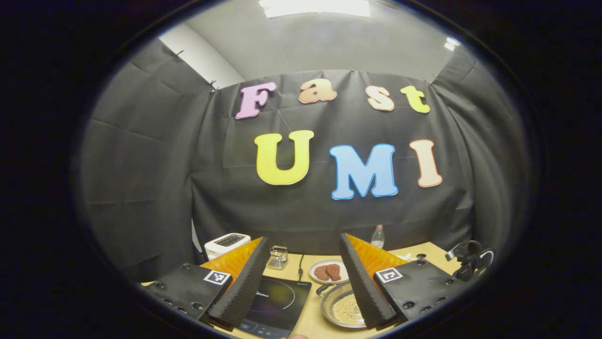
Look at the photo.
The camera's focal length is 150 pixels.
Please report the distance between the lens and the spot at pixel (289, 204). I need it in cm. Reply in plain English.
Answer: The spot at pixel (289, 204) has a depth from the camera of 77.4 centimetres.
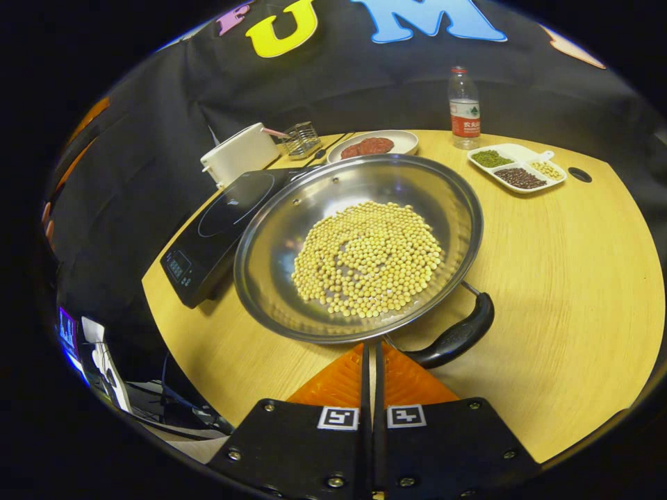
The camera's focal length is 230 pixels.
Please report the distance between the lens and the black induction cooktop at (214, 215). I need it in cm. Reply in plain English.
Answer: The black induction cooktop at (214, 215) has a depth from the camera of 42.1 centimetres.
